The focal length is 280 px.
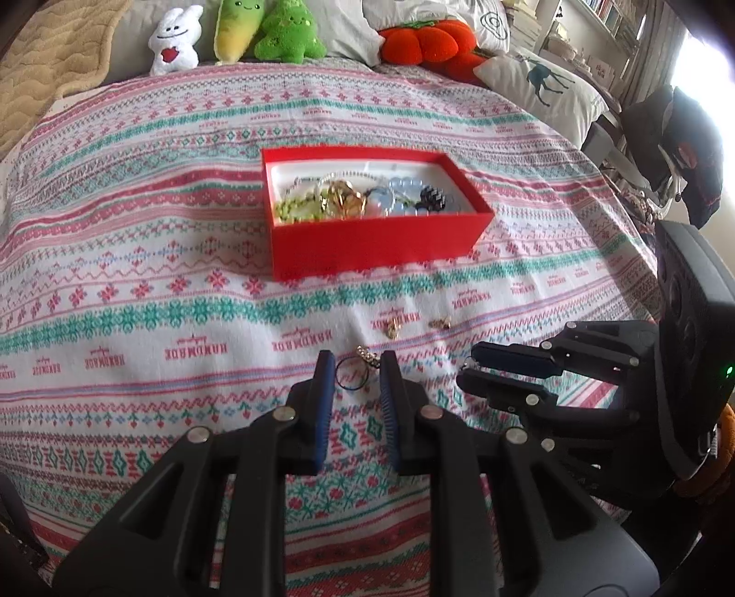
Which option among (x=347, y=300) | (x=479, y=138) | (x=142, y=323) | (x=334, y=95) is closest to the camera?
(x=142, y=323)

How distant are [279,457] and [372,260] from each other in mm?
166

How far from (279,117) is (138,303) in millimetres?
289

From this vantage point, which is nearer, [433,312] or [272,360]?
[272,360]

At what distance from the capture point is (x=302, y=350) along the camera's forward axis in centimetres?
17.6

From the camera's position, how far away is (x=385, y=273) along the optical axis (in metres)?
0.221

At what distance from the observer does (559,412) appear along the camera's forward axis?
99mm

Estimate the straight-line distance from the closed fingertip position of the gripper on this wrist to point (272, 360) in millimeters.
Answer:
59

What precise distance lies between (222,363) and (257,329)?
32mm

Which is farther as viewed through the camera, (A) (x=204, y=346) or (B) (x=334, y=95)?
(B) (x=334, y=95)

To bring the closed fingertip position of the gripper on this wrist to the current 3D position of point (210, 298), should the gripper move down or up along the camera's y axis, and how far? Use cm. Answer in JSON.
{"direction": "up", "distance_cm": 2.9}

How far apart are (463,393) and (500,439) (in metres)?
0.119

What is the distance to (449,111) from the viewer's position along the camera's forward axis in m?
0.414

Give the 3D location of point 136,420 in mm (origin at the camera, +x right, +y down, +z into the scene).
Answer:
(-129, 77, 116)

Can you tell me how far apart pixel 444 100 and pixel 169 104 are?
1.538 ft

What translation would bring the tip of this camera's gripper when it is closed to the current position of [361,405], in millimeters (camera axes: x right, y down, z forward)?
(4, 35, 30)

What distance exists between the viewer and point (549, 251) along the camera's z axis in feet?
0.944

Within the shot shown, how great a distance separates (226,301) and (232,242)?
5.3 centimetres

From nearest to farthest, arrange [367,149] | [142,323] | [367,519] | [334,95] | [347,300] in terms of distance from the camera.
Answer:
[367,519]
[142,323]
[347,300]
[367,149]
[334,95]

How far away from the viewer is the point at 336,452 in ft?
0.454

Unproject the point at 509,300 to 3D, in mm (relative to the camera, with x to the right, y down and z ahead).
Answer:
(139, 9, 228)

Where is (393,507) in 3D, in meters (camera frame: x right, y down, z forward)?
(0.021, 0.119, 0.120)

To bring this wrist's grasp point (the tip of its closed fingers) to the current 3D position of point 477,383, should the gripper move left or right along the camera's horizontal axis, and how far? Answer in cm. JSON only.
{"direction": "right", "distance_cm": 6.9}

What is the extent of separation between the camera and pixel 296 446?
0.226ft

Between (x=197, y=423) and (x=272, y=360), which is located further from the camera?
(x=272, y=360)

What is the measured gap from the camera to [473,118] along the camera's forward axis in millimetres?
422

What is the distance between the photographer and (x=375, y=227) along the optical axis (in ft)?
0.592
